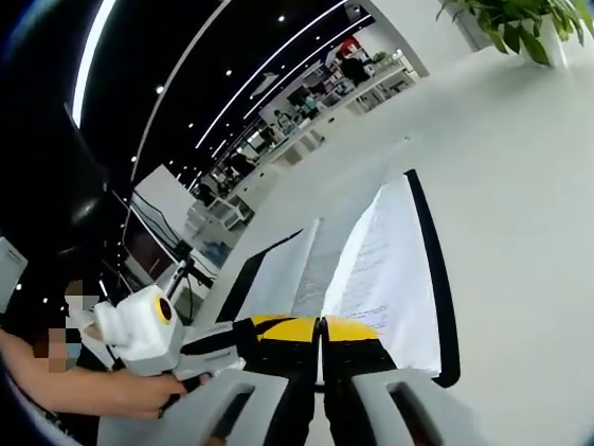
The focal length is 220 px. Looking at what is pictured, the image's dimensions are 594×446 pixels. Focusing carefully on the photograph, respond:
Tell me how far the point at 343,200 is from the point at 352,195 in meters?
0.021

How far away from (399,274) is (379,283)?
2.4cm

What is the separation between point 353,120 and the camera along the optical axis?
2141mm

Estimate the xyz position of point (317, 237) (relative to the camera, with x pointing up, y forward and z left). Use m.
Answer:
(-0.026, 0.386, -0.035)

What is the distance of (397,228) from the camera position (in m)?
0.255

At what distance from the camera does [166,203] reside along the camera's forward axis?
3965 millimetres

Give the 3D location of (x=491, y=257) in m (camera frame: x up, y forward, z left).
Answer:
(-0.032, 0.139, -0.169)

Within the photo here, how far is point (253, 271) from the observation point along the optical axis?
20.69 inches

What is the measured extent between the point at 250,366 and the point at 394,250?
0.210 meters

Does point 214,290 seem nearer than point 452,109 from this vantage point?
No

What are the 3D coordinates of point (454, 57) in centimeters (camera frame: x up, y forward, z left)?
(190.4, 152.6, -174.8)

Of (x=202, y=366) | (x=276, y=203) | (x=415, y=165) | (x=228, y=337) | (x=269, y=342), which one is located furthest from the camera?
(x=276, y=203)

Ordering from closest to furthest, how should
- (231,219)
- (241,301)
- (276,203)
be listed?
(241,301)
(276,203)
(231,219)

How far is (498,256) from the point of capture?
0.133 meters

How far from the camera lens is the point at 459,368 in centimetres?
10.2

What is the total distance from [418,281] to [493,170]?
0.177 metres

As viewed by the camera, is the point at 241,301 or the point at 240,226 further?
the point at 240,226

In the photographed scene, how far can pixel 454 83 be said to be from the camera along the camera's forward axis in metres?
0.460

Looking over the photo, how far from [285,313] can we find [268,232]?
38.5cm

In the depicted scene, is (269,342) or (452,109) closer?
(269,342)

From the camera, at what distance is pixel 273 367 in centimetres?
6.4

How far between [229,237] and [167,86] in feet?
8.442

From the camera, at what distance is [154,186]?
3.936 m
